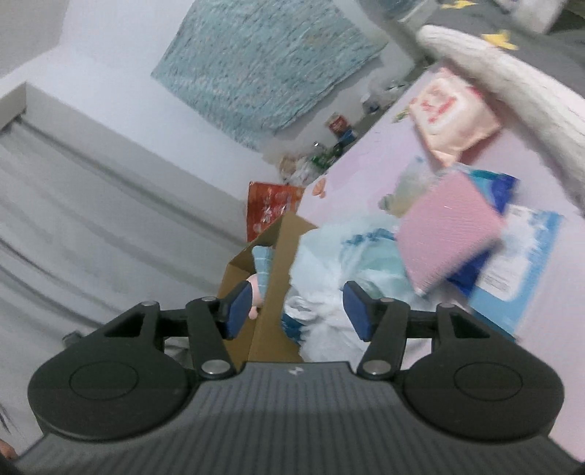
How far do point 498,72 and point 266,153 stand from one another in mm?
2091

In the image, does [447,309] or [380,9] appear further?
[380,9]

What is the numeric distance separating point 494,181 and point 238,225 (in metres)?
1.904

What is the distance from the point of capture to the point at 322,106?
1845mm

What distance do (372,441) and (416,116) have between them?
1.586ft

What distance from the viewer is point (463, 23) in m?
0.369

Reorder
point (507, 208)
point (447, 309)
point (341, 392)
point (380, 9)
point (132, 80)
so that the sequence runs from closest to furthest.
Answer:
1. point (341, 392)
2. point (447, 309)
3. point (507, 208)
4. point (380, 9)
5. point (132, 80)

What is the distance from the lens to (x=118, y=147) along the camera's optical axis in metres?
1.639

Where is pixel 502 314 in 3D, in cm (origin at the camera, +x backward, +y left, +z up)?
(-16.9, -16.9, -7.0)

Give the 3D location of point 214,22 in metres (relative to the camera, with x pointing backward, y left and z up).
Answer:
(-1.480, 0.567, 1.446)

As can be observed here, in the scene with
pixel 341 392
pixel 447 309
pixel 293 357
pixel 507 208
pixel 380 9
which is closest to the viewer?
pixel 341 392

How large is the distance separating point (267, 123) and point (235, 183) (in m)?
0.531

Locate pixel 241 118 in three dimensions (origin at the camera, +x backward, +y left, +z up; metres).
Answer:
(-2.030, 0.423, 0.870)

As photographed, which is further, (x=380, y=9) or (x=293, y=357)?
(x=380, y=9)

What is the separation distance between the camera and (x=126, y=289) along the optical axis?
1414 millimetres

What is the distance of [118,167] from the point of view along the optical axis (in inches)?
65.24

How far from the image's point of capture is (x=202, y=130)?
210.1 cm

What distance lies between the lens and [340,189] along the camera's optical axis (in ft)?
2.209

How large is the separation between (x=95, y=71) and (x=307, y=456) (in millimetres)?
2670

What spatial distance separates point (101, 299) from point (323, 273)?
1515mm

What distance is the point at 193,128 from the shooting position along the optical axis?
2055mm

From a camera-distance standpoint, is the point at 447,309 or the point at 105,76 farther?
the point at 105,76

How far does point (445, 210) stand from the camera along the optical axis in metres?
0.255
